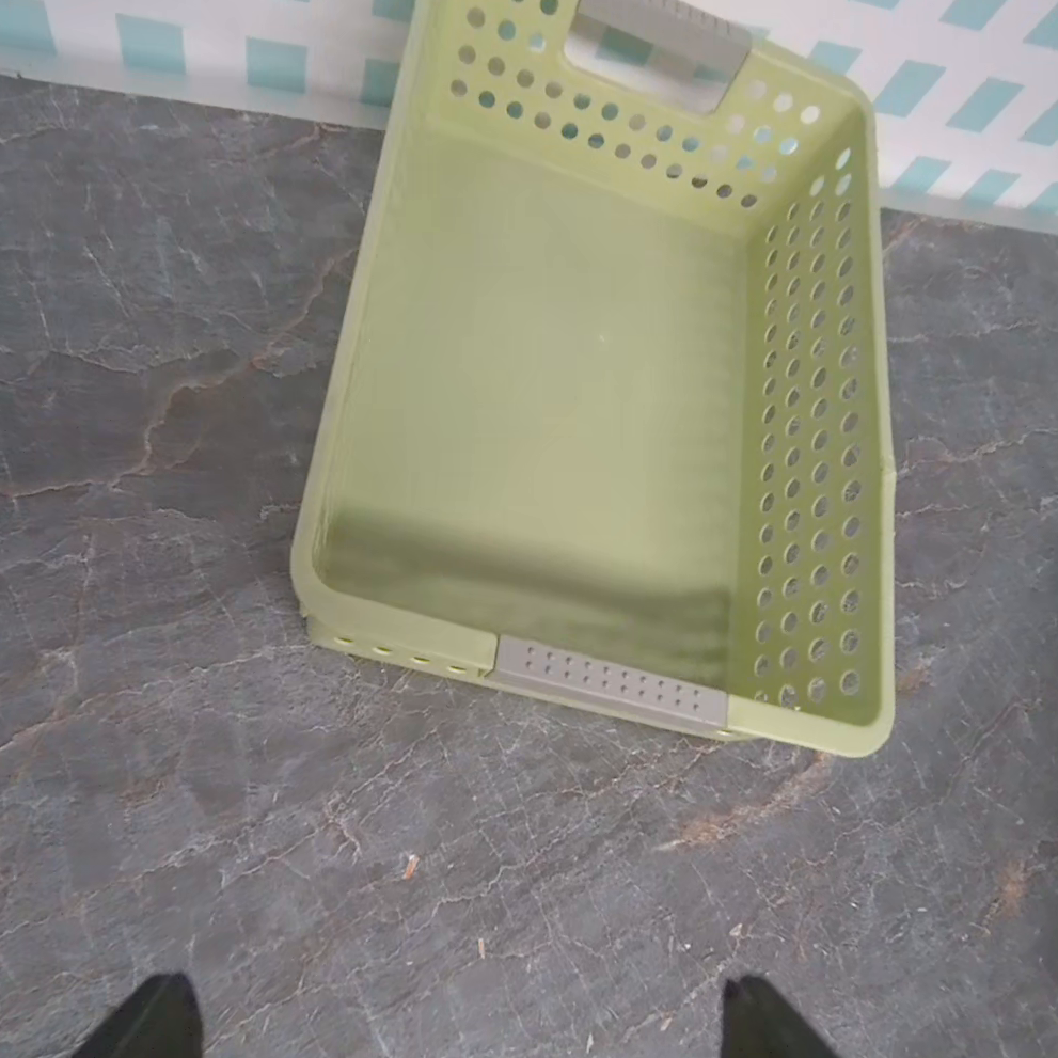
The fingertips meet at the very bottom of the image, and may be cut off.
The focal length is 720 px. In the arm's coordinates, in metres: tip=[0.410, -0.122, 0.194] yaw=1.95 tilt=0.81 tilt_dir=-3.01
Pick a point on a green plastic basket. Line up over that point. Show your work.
Green plastic basket: at (600, 511)
Where the gripper would land: (324, 924)
Error right in the picture ≈ 0.118 m
Error up in the picture ≈ 0.163 m
Picture right, in the arm's axes = (cos(yaw), sin(yaw)) = (cos(1.95), sin(1.95)) = (-0.370, 0.929)
Picture up, in the arm's axes = (-sin(yaw), cos(yaw)) = (-0.929, -0.370)
Move = error right × picture right + error up × picture up = 0.118 × (-0.370, 0.929) + 0.163 × (-0.929, -0.370) = (-0.195, 0.049) m
Goal = tip + move = (0.410, -0.122) + (-0.195, 0.049) = (0.215, -0.073) m
Length of the move = √((-0.195)² + 0.049²) = 0.201 m
Lined up before moving (within 0.02 m)? 0.201 ≥ 0.02, so no
